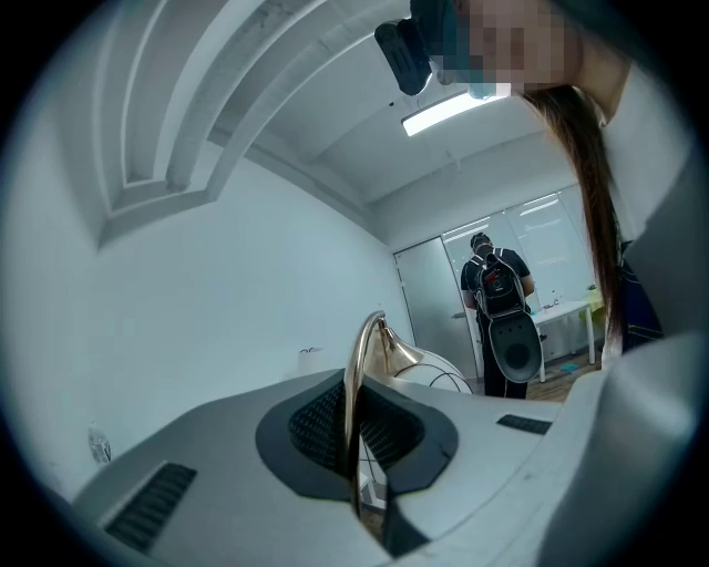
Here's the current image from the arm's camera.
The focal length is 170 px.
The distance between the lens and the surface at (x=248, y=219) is 90.1 cm.
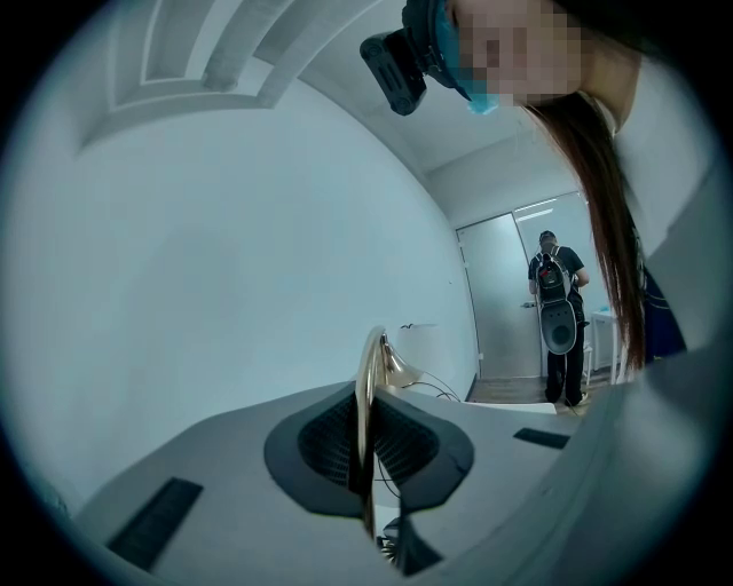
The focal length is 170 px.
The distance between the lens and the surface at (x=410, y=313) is 88.9 cm.
